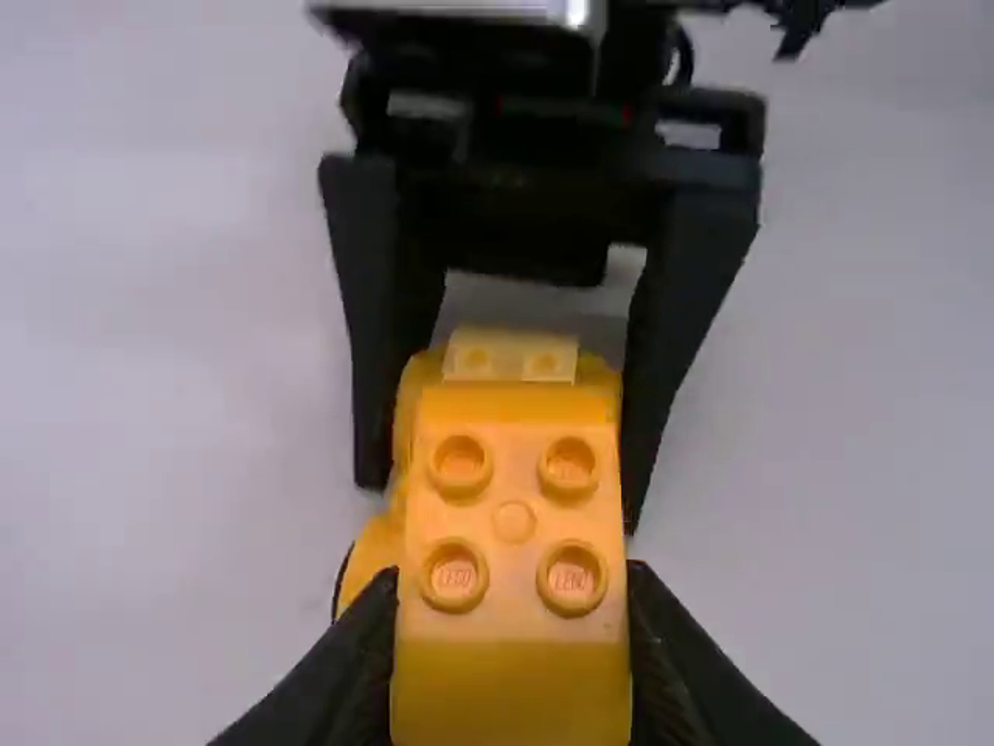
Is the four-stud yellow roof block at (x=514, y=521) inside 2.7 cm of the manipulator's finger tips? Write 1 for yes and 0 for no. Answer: 1
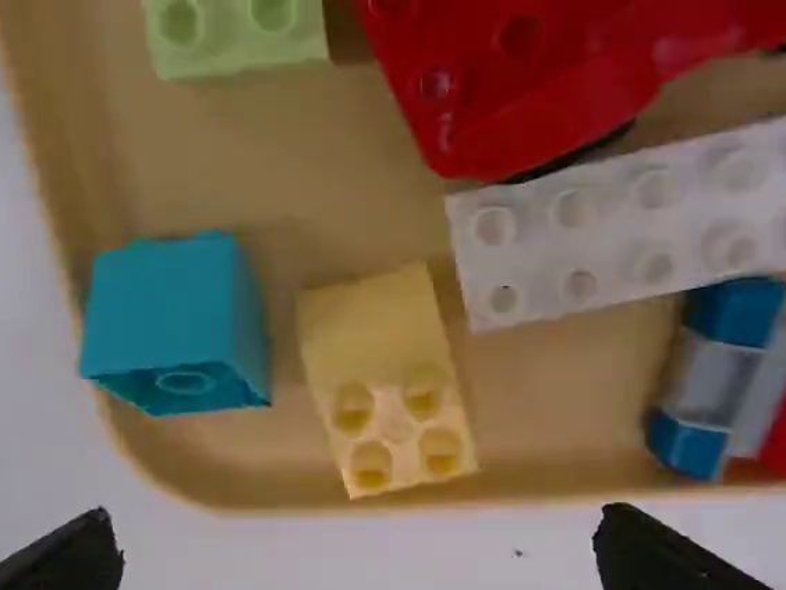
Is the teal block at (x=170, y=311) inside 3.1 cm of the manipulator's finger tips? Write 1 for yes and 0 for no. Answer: 0
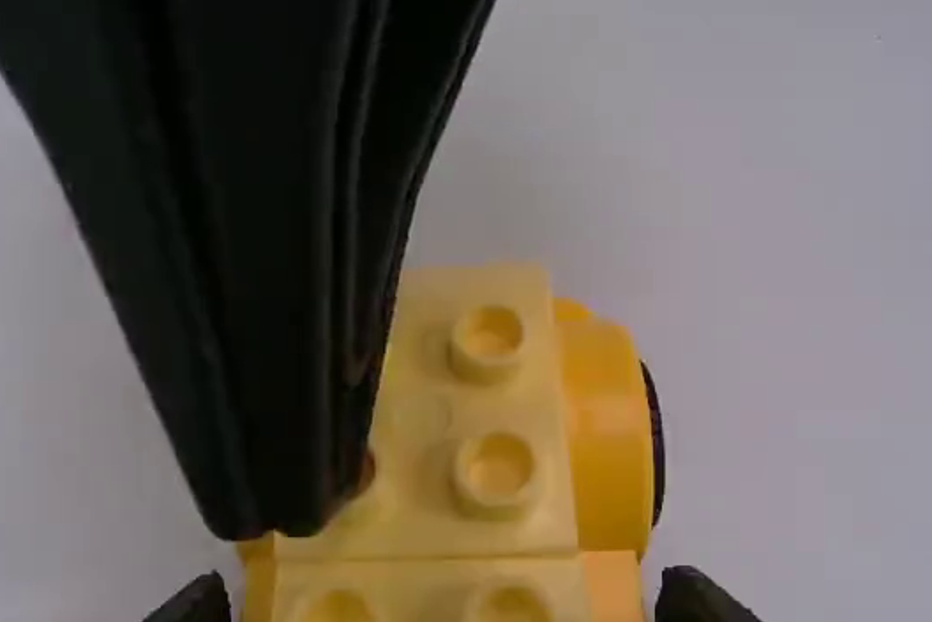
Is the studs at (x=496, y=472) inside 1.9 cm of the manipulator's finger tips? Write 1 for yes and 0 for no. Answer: 0
